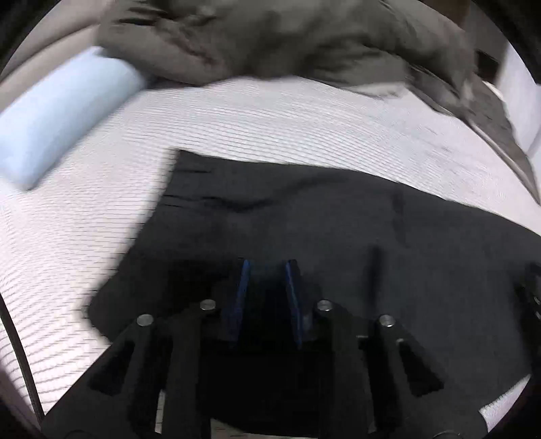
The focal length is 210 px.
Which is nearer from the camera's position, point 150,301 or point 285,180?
point 150,301

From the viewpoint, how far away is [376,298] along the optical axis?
0.14m

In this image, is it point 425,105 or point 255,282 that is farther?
point 425,105

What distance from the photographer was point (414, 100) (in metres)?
0.39

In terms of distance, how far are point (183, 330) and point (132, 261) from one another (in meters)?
0.12

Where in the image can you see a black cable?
(20, 355)

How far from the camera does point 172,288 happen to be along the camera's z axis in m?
0.14

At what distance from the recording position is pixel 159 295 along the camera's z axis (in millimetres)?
135

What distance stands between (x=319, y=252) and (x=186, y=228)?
4.42 inches

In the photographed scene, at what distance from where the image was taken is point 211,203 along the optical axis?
186mm

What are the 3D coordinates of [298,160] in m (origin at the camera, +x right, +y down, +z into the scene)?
(0.035, -0.062, 0.226)

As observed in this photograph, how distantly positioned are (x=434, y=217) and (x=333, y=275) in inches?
5.51

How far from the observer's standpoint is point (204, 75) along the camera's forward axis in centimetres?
37.1

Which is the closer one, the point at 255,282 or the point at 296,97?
the point at 255,282

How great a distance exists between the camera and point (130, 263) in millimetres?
146

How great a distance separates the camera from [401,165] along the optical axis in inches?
9.23

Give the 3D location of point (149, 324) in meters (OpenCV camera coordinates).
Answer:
(-0.043, 0.040, 0.061)

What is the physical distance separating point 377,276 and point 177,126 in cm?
30.4
